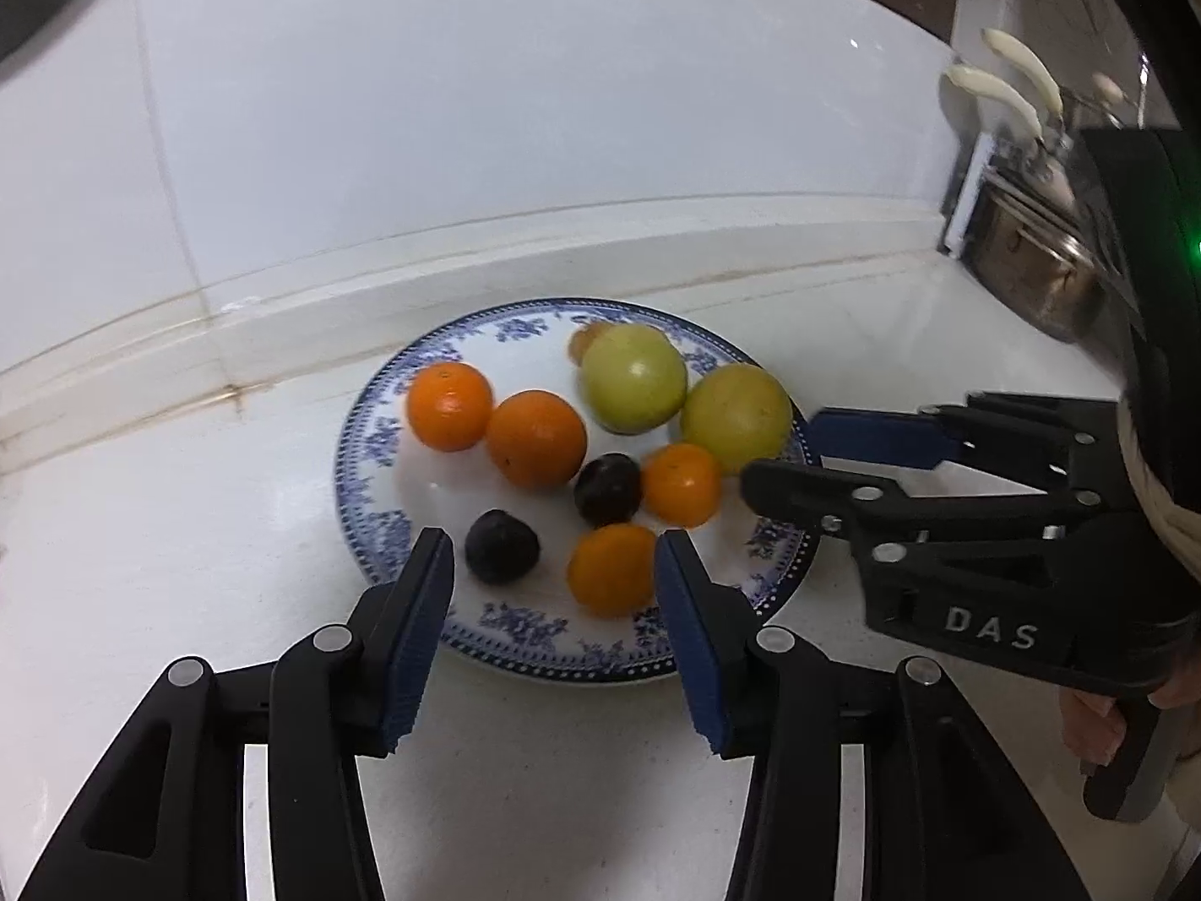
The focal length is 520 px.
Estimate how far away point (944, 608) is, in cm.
7.2
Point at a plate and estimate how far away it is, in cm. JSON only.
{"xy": [392, 485], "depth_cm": 20.9}
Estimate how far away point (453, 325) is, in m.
0.28
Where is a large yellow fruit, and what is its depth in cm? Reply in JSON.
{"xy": [739, 413], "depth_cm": 20.3}
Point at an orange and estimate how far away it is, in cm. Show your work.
Pixel: (448, 405)
Edge pixels: (449, 362), (449, 451)
Size in pixels = 451 - 362 = 89 px
Actual size: about 3.9 cm
Distance = focal length * actual size / size in pixels = 520 * 3.9 / 89 = 22.8 cm
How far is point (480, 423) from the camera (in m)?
0.22
